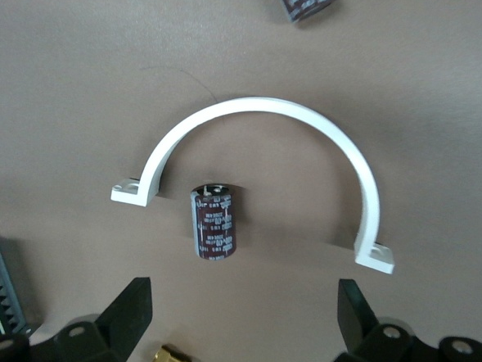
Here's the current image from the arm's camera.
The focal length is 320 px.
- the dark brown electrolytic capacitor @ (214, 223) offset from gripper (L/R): Left 23 millimeters.
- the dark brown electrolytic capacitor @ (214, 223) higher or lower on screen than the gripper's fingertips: Higher.
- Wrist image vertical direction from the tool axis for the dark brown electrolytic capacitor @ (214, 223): Up.
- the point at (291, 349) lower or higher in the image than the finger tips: Lower.
